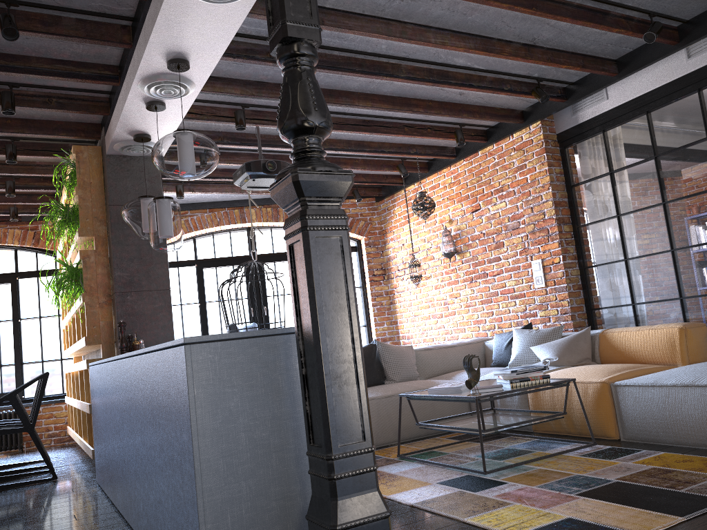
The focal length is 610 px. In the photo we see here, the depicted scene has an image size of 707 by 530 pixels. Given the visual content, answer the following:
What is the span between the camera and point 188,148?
3170 mm

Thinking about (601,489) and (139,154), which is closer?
(601,489)

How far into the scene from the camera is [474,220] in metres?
6.45

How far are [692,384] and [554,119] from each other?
3118 mm

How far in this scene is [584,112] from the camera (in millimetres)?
5365

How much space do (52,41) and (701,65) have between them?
438cm

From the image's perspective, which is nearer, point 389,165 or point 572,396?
point 572,396

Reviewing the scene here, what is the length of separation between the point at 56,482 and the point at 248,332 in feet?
11.4

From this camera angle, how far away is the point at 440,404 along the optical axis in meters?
4.68

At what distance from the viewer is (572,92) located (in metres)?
5.20

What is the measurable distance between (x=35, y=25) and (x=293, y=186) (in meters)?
2.45

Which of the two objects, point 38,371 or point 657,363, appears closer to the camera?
point 657,363

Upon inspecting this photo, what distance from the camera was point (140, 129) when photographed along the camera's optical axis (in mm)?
4285

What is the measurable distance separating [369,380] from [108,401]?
214 cm

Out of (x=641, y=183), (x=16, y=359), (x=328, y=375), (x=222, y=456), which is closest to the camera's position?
(x=328, y=375)

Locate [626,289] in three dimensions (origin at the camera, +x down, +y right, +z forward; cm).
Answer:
(17, 228, 511)

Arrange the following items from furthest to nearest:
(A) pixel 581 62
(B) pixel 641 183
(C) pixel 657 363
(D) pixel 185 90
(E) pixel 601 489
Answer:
(B) pixel 641 183 → (A) pixel 581 62 → (C) pixel 657 363 → (D) pixel 185 90 → (E) pixel 601 489

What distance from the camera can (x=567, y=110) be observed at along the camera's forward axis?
218 inches

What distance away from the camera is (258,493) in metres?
1.87

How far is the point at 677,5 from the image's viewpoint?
4.06m

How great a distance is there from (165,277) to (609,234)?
3.70 metres

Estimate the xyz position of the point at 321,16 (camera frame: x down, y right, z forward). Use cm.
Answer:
(-147, -19, 356)

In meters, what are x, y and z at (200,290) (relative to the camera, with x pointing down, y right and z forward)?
(0.27, -1.95, 7.81)
